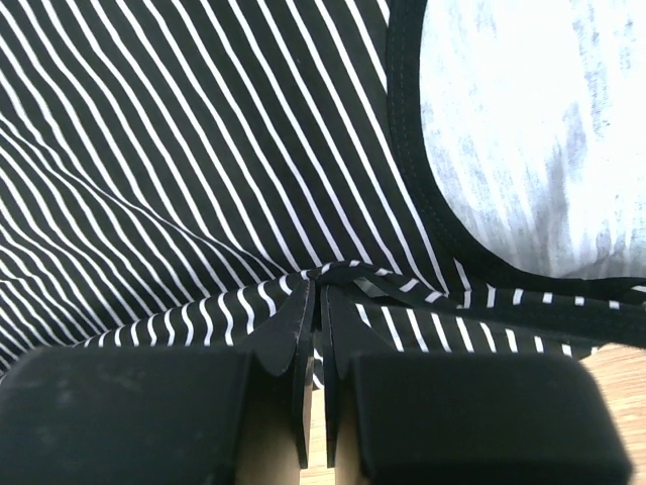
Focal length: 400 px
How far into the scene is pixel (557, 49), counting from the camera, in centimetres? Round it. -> Looks like 15 centimetres.
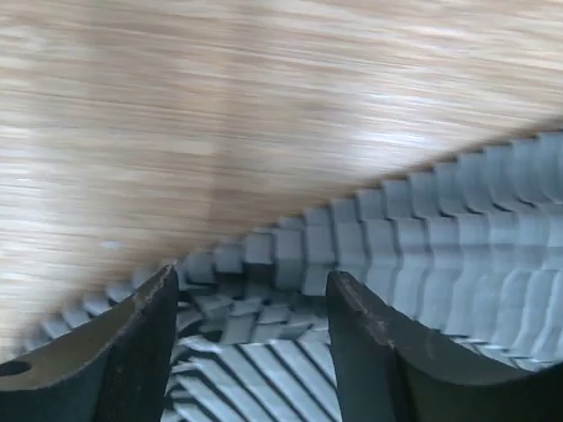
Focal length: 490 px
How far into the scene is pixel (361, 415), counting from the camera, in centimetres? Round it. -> Looks like 10 centimetres.
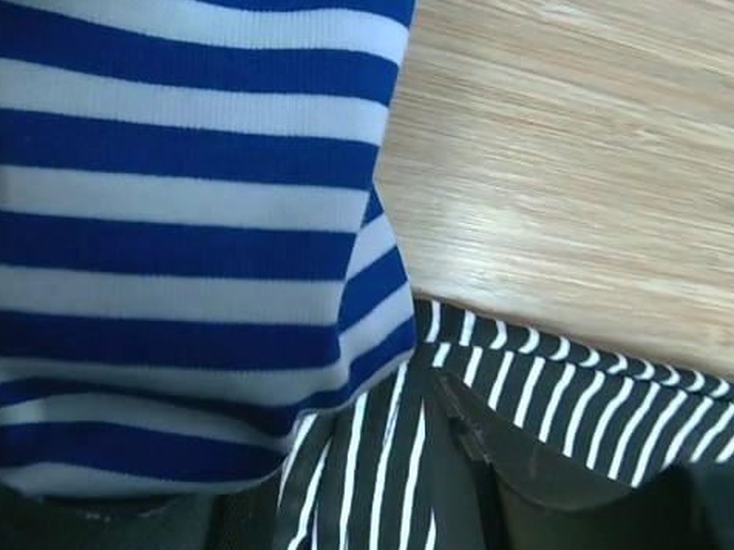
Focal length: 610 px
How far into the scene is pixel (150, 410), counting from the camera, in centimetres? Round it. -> Looks like 7 centimetres.
